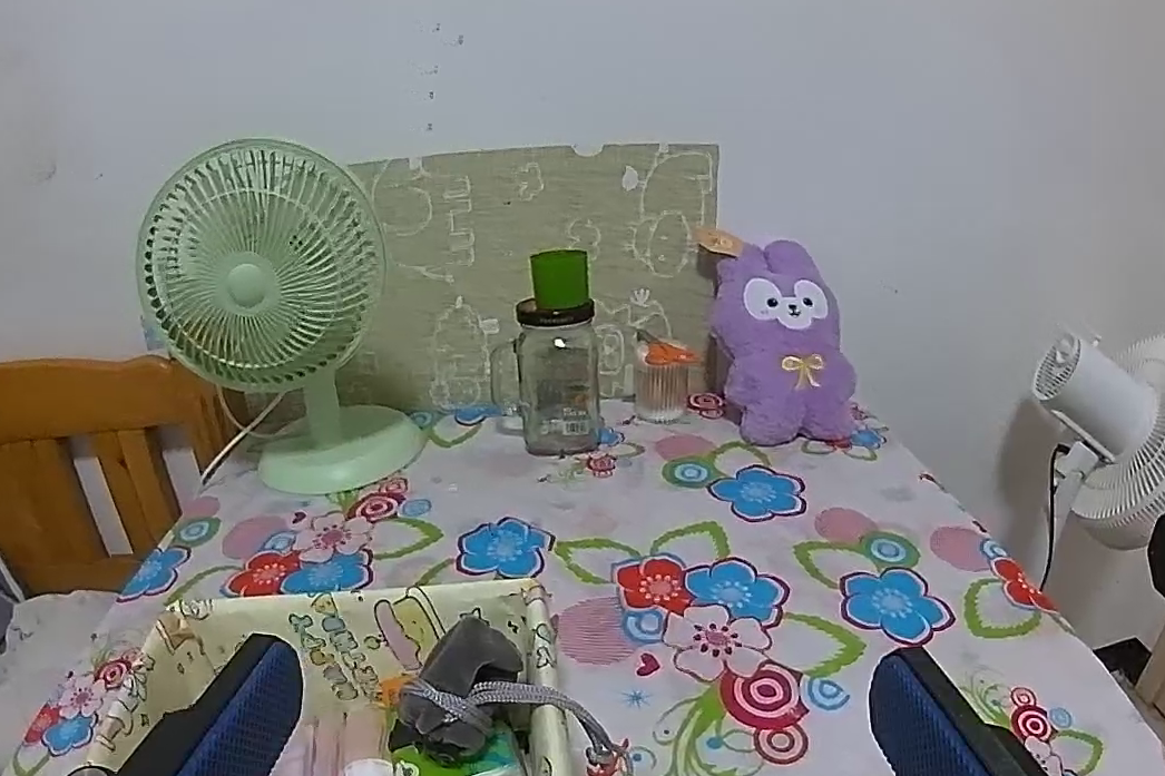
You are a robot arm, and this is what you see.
If you sort the grey drawstring pouch and the purple plush bunny by negative x ascending, which is at index 0, the purple plush bunny or the grey drawstring pouch? The purple plush bunny
For the slowest grab of the purple plush bunny, should the gripper parked at the left or right edge of the picture be used? Left
Sweeping a vertical line from the image's left edge toward its right, would it reach the green desk fan before the grey drawstring pouch? Yes
Is the horizontal gap from the green desk fan to the right edge bigger than half the image width? Yes
Would a student be correct in claiming the camera is closer to the green desk fan than to the grey drawstring pouch? No
